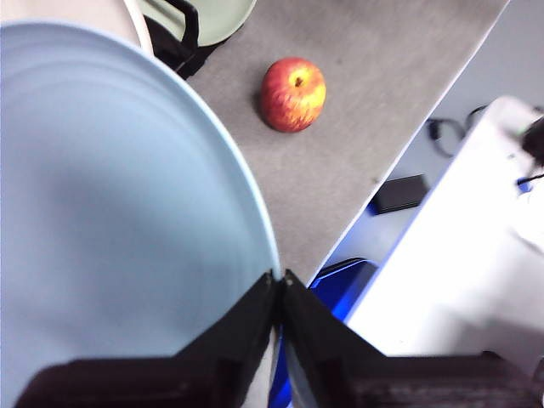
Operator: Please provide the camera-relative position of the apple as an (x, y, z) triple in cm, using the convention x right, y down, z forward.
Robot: (1.6, -11.7, 39.4)
